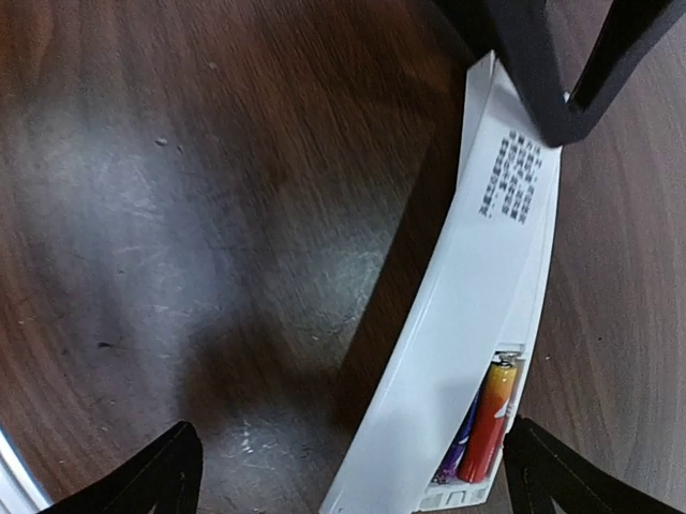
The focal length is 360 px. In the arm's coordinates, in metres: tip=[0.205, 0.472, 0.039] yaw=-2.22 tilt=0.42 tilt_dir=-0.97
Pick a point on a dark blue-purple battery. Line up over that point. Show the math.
Dark blue-purple battery: at (446, 471)
Spot straight below the gripper: (354, 449)
Gap right in the image ≈ 0.030 m
Gap up in the image ≈ -0.017 m
Image right, in the arm's axes = (cos(yaw), sin(yaw)) = (cos(-2.22), sin(-2.22)) = (-0.605, -0.797)
Image up, in the arm's axes = (-sin(yaw), cos(yaw)) = (0.797, -0.605)
Move = gap right × image right + gap up × image up = 0.030 × (-0.605, -0.797) + (-0.017) × (0.797, -0.605) = (-0.032, -0.014) m
Target = tip + move = (0.205, 0.472) + (-0.032, -0.014) = (0.173, 0.458) m
Length of the move = √((-0.032)² + (-0.014)²) = 0.035 m
Lined up before the move (within 0.02 m)? 0.035 ≥ 0.02, so no
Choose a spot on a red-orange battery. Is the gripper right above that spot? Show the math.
Red-orange battery: at (487, 436)
Spot straight below the gripper: (354, 449)
Gap right in the image ≈ 0.044 m
Gap up in the image ≈ -0.005 m, ignoring height (the point only appears above the landing spot because of the viewpoint)
Image right, in the arm's axes = (cos(yaw), sin(yaw)) = (cos(-2.22), sin(-2.22)) = (-0.605, -0.797)
Image up, in the arm's axes = (-sin(yaw), cos(yaw)) = (0.797, -0.605)
Move = gap right × image right + gap up × image up = 0.044 × (-0.605, -0.797) + (-0.005) × (0.797, -0.605) = (-0.031, -0.032) m
Target = tip + move = (0.205, 0.472) + (-0.031, -0.032) = (0.174, 0.440) m
Length of the move = √((-0.031)² + (-0.032)²) = 0.045 m
Lined up (within 0.02 m)? 0.045 ≥ 0.02, so no
